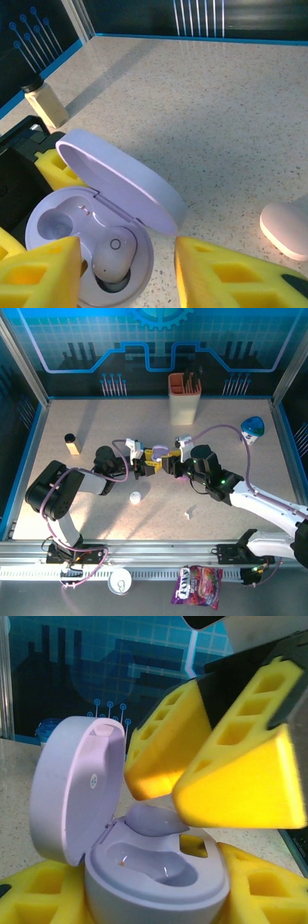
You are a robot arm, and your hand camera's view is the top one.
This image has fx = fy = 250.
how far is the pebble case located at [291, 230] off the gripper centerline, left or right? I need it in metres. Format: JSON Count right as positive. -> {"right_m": 0.160}
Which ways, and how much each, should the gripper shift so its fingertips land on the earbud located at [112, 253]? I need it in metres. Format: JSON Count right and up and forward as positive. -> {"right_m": -0.006, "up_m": -0.002, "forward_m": 0.000}
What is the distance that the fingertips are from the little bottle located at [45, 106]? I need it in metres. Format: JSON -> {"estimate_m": 0.427}
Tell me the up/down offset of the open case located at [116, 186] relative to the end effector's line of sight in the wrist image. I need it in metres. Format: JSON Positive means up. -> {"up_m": 0.011}
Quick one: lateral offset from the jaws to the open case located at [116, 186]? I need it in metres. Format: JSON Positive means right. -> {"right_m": -0.005}
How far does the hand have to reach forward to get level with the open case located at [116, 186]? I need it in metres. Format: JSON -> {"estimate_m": 0.026}
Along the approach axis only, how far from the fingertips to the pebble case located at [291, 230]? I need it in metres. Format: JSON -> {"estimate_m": 0.117}
